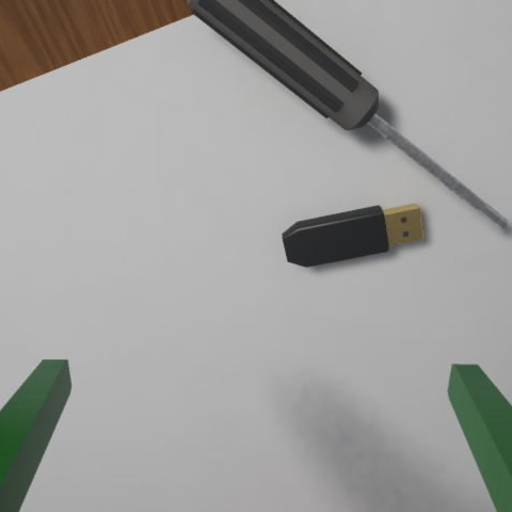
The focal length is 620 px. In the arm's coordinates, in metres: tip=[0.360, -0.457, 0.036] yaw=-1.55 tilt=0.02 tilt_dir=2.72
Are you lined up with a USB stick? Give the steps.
USB stick: pixel (351, 234)
Spot straight below the gripper: (261, 222)
Error right in the image ≈ 0.031 m
Error up in the image ≈ -0.001 m
Image right, in the arm's axes = (cos(yaw), sin(yaw)) = (cos(-1.55), sin(-1.55)) = (0.021, -1.000)
Image up, in the arm's axes = (-sin(yaw), cos(yaw)) = (1.000, 0.021)
Move = error right · image right + error up · image up = 0.031 · (0.021, -1.000) + (-0.001) · (1.000, 0.021) = (0.000, -0.031) m
Goal = tip + move = (0.360, -0.457) + (0.000, -0.031) = (0.360, -0.488) m
Distance to move = √(0.000² + (-0.031)²) = 0.031 m
Lined up (within 0.02 m)? 0.031 ≥ 0.02, so no
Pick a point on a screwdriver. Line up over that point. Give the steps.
Screwdriver: pixel (317, 76)
Spot straight below the gripper: (261, 222)
Error right in the image ≈ 0.016 m
Error up in the image ≈ 0.052 m
Image right, in the arm's axes = (cos(yaw), sin(yaw)) = (cos(-1.55), sin(-1.55)) = (0.021, -1.000)
Image up, in the arm's axes = (-sin(yaw), cos(yaw)) = (1.000, 0.021)
Move = error right · image right + error up · image up = 0.016 · (0.021, -1.000) + 0.052 · (1.000, 0.021) = (0.052, -0.015) m
Goal = tip + move = (0.360, -0.457) + (0.052, -0.015) = (0.412, -0.472) m
Distance to move = √(0.052² + (-0.015)²) = 0.054 m
Lined up to begin with (within 0.02 m)? 0.054 ≥ 0.02, so no
